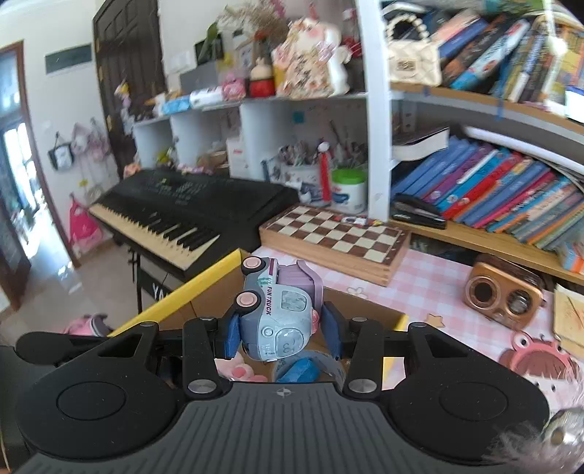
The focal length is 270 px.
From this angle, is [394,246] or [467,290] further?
[394,246]

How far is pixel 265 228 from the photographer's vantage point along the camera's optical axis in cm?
57.0

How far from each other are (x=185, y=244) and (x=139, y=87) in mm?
1422

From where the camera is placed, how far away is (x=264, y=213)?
0.623 m

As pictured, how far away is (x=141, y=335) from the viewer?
7.7cm

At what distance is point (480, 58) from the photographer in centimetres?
30.4

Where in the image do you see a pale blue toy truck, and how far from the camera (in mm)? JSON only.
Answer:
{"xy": [279, 315], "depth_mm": 112}

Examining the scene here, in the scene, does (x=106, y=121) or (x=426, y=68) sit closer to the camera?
(x=426, y=68)

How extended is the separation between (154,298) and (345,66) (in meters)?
1.164

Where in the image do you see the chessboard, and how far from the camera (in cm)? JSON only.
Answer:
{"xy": [335, 239], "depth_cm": 50.2}

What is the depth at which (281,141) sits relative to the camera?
85.9 cm

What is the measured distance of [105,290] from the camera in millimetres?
1683

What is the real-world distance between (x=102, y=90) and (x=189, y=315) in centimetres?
241.9

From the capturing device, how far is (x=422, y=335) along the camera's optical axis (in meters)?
0.077

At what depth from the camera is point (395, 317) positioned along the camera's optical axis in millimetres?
242

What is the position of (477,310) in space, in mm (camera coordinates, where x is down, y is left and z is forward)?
(110, -317, 347)

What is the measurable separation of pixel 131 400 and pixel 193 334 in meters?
0.038

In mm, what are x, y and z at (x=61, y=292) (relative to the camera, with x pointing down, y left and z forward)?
(418, 1834, 1698)

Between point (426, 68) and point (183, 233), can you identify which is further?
point (183, 233)
